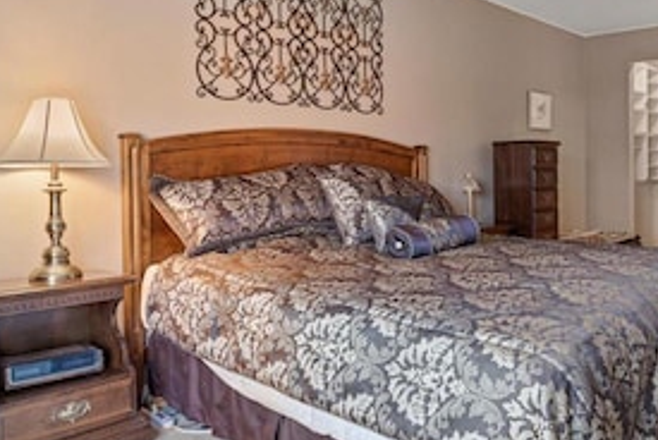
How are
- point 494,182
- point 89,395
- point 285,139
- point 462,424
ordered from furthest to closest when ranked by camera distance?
point 494,182 → point 285,139 → point 89,395 → point 462,424

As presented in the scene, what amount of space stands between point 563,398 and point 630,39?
17.7 ft

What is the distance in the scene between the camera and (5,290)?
258 centimetres

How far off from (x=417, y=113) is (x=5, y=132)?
2.58 meters

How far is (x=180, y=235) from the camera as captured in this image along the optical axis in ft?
10.2

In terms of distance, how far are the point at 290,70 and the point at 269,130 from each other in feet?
1.28

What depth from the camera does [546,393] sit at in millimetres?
1469

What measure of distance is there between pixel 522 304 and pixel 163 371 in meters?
1.76

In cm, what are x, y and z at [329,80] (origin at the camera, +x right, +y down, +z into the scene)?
(2, -85, 399)

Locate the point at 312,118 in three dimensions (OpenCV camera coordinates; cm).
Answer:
(-8, -61, 393)

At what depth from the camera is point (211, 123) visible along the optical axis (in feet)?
11.5

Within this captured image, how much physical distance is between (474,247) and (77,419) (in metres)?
1.77

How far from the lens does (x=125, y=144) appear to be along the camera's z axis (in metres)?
3.18

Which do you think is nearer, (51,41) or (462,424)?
(462,424)

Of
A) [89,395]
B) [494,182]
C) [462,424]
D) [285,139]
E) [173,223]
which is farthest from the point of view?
[494,182]

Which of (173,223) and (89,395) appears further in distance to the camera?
(173,223)

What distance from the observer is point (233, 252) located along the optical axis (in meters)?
3.02

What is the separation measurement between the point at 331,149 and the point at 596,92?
138 inches

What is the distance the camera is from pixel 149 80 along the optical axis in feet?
10.7

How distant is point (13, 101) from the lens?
288cm

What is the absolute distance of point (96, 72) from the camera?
310 cm

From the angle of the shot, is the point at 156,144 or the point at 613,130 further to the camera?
the point at 613,130

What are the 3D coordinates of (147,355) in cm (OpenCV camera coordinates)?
(-78, 59, 317)
